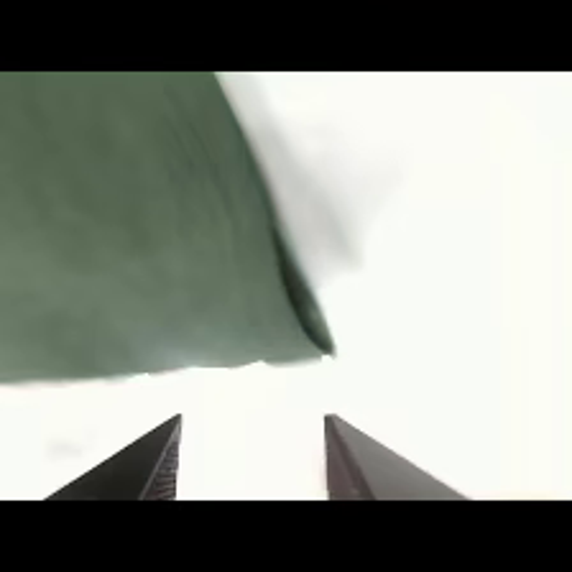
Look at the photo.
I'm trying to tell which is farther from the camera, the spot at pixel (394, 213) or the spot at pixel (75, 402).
the spot at pixel (75, 402)

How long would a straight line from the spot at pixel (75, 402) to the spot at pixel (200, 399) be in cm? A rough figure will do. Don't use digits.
eight centimetres

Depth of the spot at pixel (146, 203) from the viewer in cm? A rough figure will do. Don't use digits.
twenty-one centimetres

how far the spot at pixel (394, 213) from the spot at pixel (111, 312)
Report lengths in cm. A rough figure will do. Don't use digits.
thirteen centimetres

